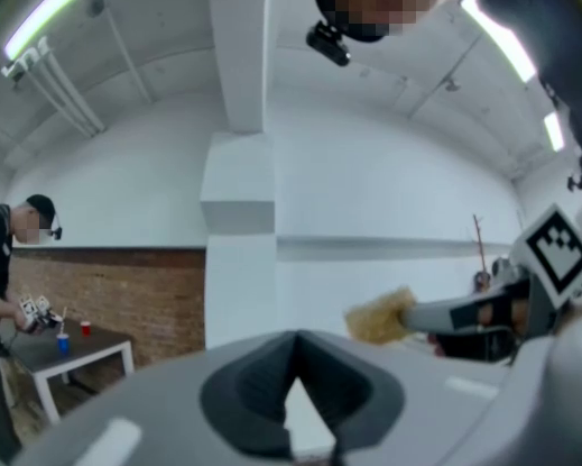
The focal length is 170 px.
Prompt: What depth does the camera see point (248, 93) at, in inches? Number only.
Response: 30

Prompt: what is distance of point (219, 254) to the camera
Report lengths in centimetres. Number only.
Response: 91

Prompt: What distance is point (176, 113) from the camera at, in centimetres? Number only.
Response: 126

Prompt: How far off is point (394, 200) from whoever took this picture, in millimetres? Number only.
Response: 1203

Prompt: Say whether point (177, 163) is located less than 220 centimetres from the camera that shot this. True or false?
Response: True.

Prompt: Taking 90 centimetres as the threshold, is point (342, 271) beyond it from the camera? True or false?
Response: True.

